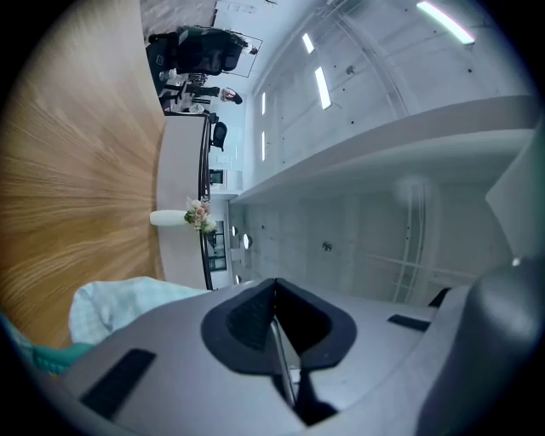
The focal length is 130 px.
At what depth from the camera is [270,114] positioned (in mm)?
4678

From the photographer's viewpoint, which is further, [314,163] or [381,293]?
[381,293]

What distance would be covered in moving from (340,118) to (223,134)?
275.9 centimetres

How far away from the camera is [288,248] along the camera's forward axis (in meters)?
4.317

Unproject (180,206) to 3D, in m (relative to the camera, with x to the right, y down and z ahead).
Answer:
(-0.489, -0.052, 0.589)

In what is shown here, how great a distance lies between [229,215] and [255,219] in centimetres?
151.4

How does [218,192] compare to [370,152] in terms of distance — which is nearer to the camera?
[370,152]

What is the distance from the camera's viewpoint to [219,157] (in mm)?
4543

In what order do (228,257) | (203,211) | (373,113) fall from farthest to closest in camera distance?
(228,257), (373,113), (203,211)

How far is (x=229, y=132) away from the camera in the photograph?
4.554 m

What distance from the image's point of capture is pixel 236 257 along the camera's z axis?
21.821ft

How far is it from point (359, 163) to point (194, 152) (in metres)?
1.343

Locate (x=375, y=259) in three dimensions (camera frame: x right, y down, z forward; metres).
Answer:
(1.901, 0.803, 1.949)

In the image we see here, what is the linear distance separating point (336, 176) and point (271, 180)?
127.3 centimetres

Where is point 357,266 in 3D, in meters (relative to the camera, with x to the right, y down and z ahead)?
(1.736, 1.047, 2.262)

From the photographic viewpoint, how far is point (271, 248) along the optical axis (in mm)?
5183

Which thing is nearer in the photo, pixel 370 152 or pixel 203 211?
pixel 203 211

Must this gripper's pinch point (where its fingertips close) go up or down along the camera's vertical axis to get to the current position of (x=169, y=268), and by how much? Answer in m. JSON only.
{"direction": "down", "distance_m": 0.234}

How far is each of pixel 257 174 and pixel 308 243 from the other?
3788mm

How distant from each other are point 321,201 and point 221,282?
672.1 centimetres

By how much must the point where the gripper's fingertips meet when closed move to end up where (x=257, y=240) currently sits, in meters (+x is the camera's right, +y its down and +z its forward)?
(-0.748, 1.126, 5.989)

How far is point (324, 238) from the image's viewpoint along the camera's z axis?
302.4cm

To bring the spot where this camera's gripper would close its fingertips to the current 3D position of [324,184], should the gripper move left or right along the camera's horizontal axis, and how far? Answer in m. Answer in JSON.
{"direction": "right", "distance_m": 0.834}

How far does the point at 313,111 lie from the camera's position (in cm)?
291.8

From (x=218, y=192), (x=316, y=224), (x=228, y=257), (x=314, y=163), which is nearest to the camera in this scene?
(x=314, y=163)

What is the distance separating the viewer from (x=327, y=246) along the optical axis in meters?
2.140

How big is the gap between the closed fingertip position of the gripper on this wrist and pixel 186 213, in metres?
0.607
